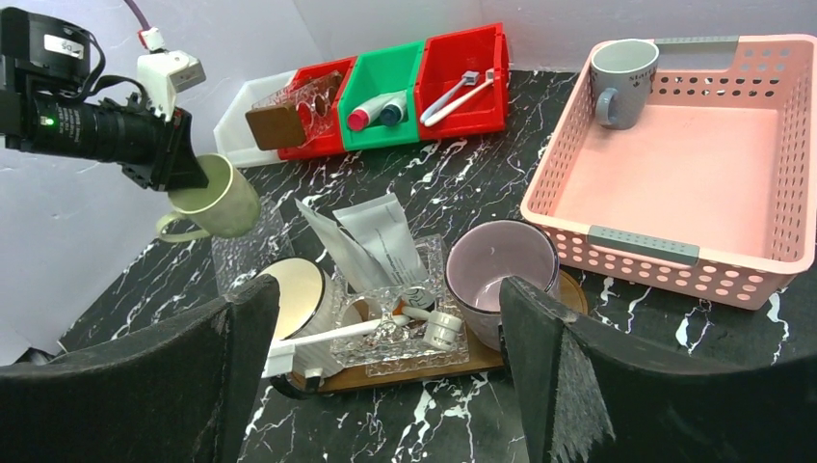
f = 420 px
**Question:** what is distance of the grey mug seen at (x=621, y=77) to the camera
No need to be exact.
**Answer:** 45 cm.

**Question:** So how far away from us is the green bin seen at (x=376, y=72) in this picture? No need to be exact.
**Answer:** 71 cm.

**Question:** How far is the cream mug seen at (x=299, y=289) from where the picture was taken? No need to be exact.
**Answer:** 37 cm.

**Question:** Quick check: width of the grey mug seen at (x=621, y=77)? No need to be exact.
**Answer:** 6 cm.

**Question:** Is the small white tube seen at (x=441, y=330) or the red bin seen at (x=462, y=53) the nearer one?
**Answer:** The small white tube.

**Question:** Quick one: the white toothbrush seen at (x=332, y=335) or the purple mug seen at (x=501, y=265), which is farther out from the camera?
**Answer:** The purple mug.

